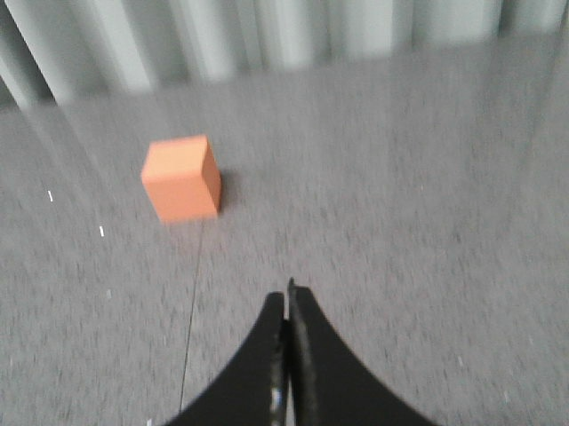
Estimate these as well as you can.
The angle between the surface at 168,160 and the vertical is 89 deg.
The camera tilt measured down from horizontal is 43 deg.
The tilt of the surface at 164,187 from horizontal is 89 deg.
